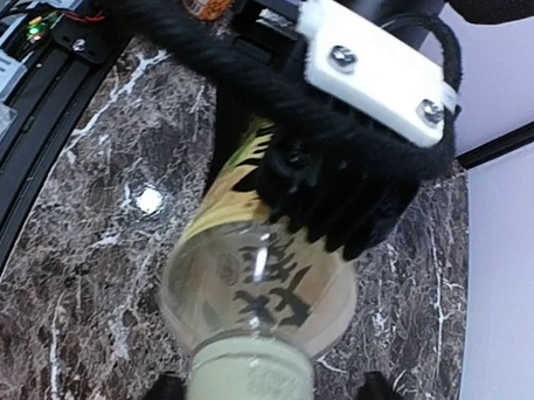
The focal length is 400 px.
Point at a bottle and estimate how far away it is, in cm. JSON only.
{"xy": [257, 301], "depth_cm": 9.5}
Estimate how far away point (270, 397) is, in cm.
7.5
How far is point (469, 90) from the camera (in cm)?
70.2
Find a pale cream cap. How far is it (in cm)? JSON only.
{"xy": [250, 392], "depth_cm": 7.4}
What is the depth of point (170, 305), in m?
0.105
